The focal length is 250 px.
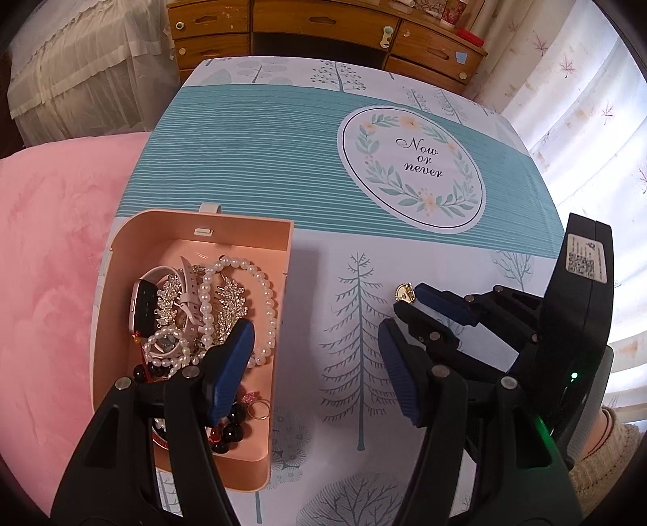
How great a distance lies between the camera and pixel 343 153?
0.255 meters

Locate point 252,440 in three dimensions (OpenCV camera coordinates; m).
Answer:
(-0.048, 0.139, 0.142)

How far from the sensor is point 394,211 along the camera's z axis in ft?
0.770

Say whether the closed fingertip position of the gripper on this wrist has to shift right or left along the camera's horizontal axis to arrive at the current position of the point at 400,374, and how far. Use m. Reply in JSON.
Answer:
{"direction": "right", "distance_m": 0.033}

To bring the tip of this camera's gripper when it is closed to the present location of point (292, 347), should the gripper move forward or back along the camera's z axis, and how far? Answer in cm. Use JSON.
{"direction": "forward", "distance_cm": 4.5}

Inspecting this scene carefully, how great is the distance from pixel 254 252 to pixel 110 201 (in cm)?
36.5

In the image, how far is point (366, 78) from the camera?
0.337 metres

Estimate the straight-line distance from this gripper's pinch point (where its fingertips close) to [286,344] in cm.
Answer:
6.0

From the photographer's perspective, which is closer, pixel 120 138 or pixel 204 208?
pixel 204 208

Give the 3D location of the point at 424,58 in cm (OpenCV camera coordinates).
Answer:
(39.8, -73.0, 64.4)

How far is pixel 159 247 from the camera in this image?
179 millimetres

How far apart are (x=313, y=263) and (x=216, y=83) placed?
1.024 feet

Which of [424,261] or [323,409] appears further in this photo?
[424,261]

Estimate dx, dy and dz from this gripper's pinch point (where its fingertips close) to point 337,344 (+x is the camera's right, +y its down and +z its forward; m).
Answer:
(0.016, 0.034, 0.051)

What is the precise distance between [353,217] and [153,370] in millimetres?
212

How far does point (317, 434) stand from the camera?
6.00 inches

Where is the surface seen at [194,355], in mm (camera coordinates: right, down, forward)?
(-84, 69, 144)

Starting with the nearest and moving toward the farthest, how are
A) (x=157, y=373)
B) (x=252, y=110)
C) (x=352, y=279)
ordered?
1. (x=157, y=373)
2. (x=352, y=279)
3. (x=252, y=110)

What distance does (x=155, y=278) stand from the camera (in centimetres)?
16.3

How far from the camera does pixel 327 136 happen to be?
0.261 meters

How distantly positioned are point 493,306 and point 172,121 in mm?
390

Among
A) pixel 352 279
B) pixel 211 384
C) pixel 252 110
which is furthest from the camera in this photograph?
pixel 252 110

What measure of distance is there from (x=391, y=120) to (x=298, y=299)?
269 millimetres

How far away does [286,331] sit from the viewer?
0.180m

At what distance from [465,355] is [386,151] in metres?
0.232

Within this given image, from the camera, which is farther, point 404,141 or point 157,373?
point 404,141

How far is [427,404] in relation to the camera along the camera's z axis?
0.064m
